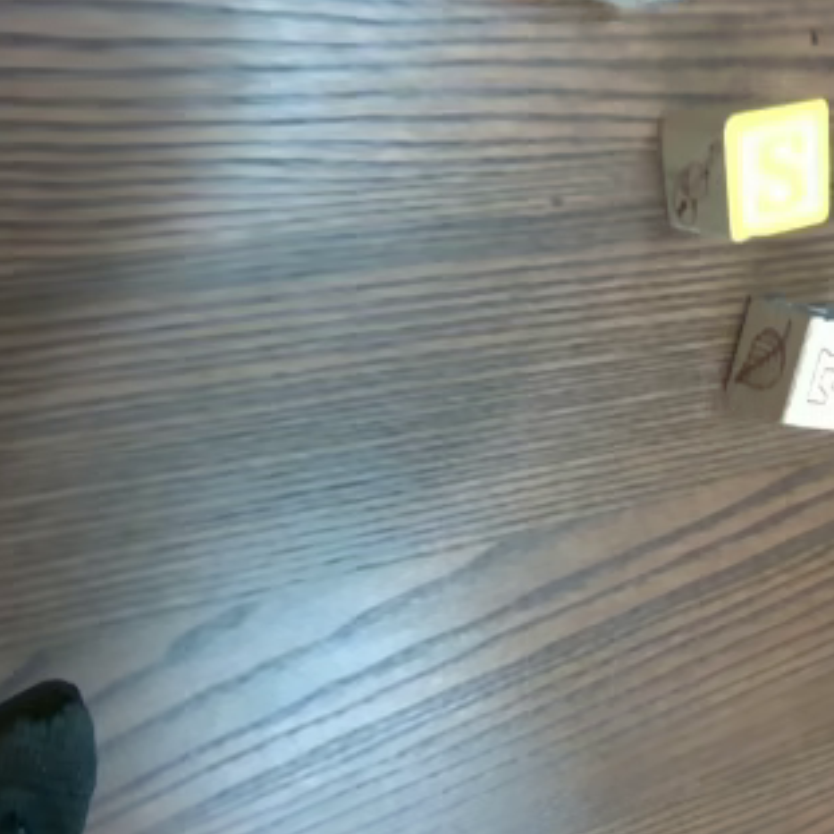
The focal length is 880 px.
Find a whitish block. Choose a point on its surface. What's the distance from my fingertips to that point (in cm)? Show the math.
Where the fingertips would meet: at (522, 731), depth: about 9.5 cm
Whitish block: at (811, 358), depth: about 23.3 cm
Forward = object depth - fingertip depth = 23.3 - 9.5 = 13.8 cm
Right of the fingertips: about 7.6 cm
Down from the fingertips: about -5.1 cm
Distance = sqrt(forward^2 + right^2 + down^2) = sqrt(13.8^2 + 7.6^2 + (-5.1)^2) = 16.6 cm
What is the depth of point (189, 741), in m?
0.233
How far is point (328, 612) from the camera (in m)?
0.237
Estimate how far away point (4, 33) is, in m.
0.169
